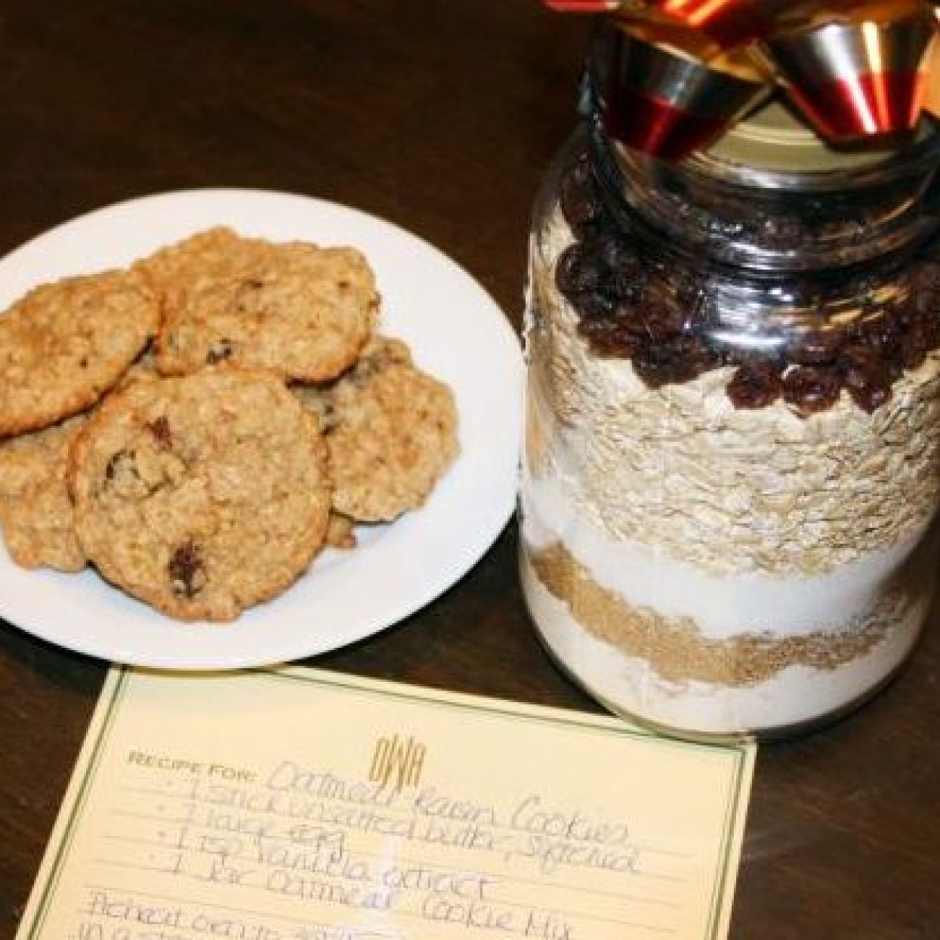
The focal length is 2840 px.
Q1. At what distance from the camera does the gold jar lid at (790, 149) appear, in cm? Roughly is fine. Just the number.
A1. 59

